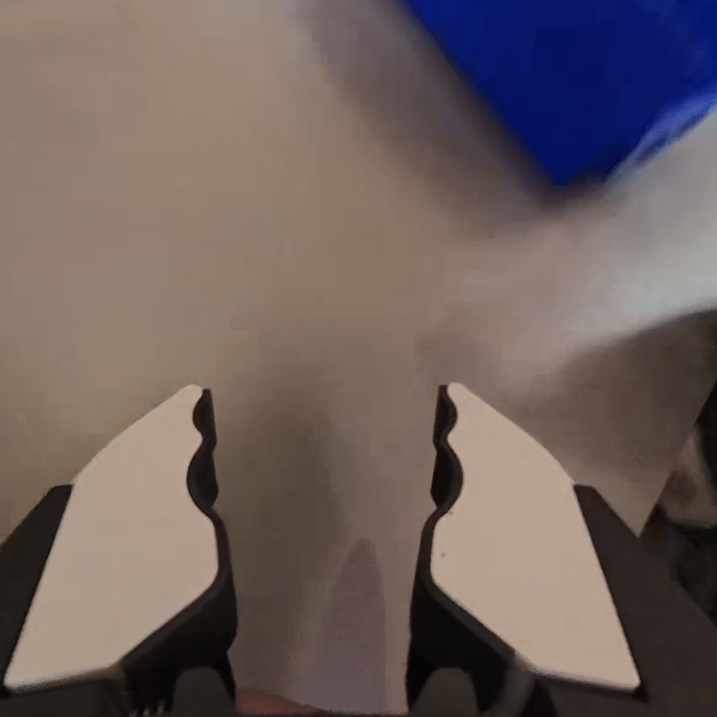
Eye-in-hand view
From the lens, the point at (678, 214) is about 16.8 in away.
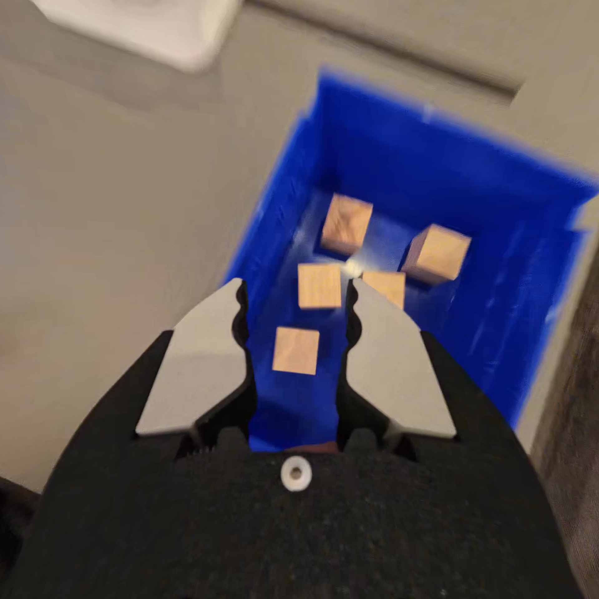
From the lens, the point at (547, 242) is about 7.6 in away.
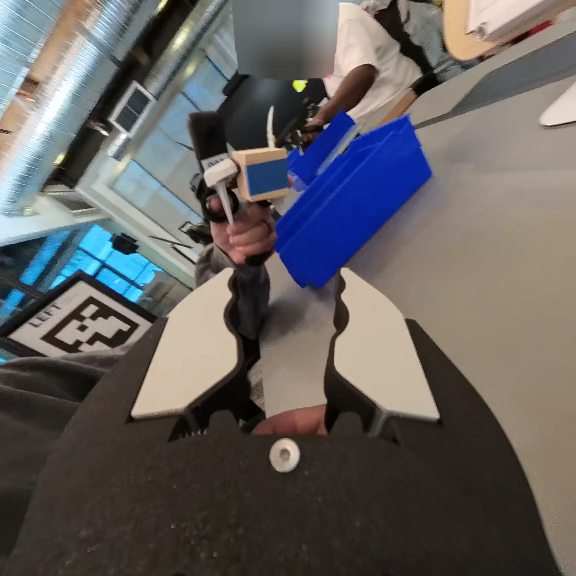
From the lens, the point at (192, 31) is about 133.6 in away.
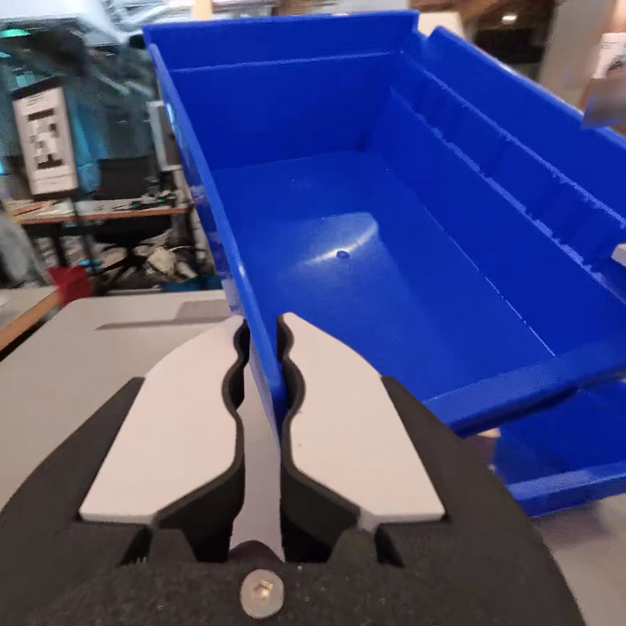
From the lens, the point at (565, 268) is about 9.2 in away.
